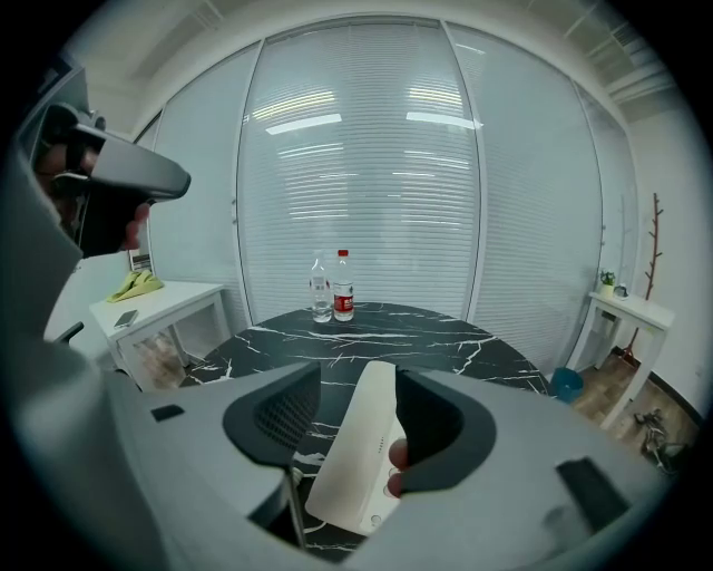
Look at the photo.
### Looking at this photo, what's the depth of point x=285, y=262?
722 mm

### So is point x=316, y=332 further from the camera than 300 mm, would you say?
Yes

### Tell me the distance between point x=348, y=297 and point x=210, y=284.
817 mm

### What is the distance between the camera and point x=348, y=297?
510 mm

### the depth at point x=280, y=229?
685 mm

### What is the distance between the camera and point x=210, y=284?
745 mm

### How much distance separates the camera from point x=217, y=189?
643 mm

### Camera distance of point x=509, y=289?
611 mm

